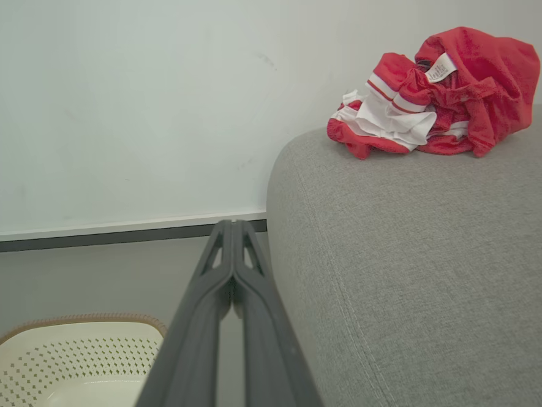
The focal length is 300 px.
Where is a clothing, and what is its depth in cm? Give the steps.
Position in the image: (433, 97)
Edges: (432, 35), (434, 153)
Size in the image = √((434 - 432)² + (153 - 35)²) = 118 px
Actual size ≈ 13.4 cm
Depth = focal length × actual size / size in the image = 300 × 13.4 / 118 = 34.1 cm
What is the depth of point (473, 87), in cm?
29.6
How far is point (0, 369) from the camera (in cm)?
45.0
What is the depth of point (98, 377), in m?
0.533
